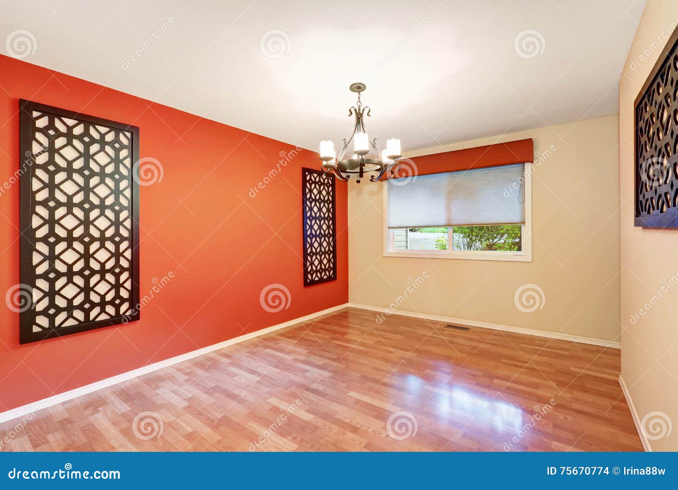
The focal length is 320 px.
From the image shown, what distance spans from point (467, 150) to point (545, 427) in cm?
327

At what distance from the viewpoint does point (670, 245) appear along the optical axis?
139cm

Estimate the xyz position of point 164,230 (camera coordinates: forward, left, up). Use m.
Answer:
(3.04, 1.67, 0.14)

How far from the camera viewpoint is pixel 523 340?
3.64 metres

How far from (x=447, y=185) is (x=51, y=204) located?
13.9ft

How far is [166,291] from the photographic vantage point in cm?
305

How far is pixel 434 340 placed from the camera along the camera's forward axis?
12.1 feet

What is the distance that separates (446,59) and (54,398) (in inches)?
152

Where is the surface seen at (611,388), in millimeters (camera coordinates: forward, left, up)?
(2488, -2142, -1128)

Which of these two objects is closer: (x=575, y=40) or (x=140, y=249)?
(x=575, y=40)

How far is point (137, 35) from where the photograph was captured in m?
2.04

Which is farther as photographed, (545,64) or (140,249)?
(140,249)

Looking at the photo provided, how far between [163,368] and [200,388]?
67 cm

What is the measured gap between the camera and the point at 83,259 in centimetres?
252

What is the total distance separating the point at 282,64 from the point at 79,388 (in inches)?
117

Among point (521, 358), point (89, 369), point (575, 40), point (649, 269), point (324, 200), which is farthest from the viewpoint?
point (324, 200)

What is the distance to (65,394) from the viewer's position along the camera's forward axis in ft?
7.91

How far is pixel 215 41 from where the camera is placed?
211cm

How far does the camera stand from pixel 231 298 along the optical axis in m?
3.65

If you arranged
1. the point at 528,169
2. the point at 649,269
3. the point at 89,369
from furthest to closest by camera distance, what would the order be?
the point at 528,169, the point at 89,369, the point at 649,269

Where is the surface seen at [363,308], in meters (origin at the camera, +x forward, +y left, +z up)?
(5.26, -0.40, -1.06)

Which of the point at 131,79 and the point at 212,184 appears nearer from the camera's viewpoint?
the point at 131,79

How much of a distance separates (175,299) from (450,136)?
375 centimetres
